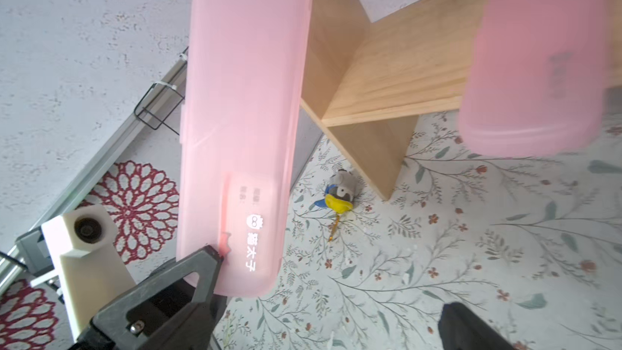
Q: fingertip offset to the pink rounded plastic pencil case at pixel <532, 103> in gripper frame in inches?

Measured from the fingertips in the gripper frame, the pink rounded plastic pencil case at pixel <532, 103> lies 4.9 inches right, 2.2 inches up and 3.7 inches forward.

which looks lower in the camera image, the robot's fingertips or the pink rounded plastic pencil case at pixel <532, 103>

In the camera image, the robot's fingertips appear lower than the pink rounded plastic pencil case at pixel <532, 103>.

